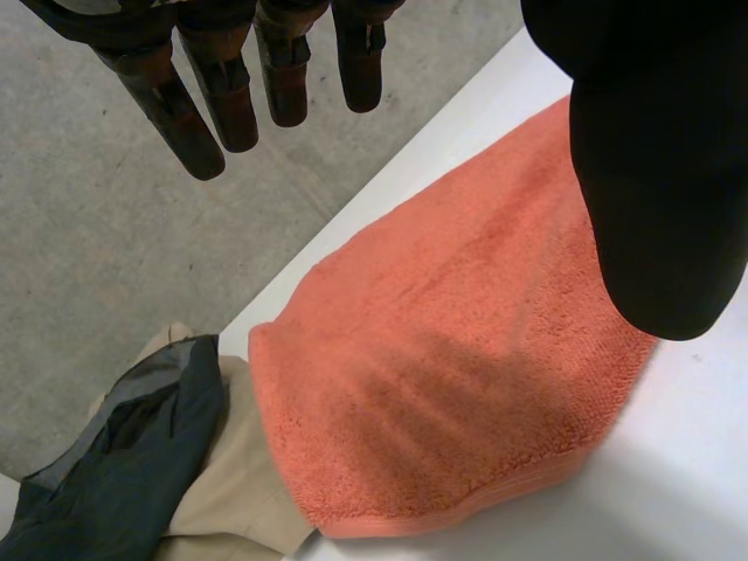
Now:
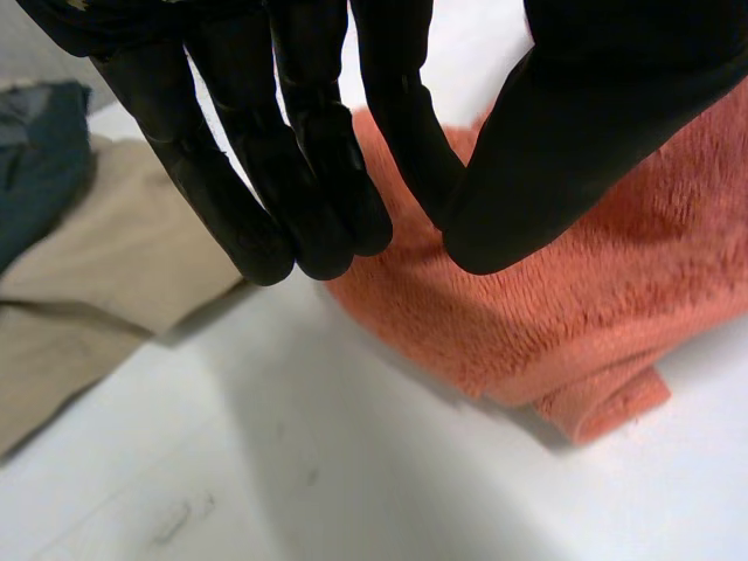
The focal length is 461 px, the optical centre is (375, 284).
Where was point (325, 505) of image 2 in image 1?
out of view
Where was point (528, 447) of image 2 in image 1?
out of view
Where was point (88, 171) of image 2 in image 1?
[223, 403]
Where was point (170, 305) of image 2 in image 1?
[294, 526]
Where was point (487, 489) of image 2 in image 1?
out of view
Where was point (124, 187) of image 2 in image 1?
[250, 414]
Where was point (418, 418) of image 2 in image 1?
out of view
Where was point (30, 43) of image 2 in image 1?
[180, 288]
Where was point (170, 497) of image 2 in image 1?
out of view
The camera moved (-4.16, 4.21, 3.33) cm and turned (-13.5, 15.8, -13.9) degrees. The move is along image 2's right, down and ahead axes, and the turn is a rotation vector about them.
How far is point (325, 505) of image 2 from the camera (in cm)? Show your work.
In image 1: out of view, so can't triangulate
Estimated depth ≈ 16.1 cm
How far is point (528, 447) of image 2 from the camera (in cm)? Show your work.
In image 1: out of view, so can't triangulate
Estimated depth ≈ 15.6 cm
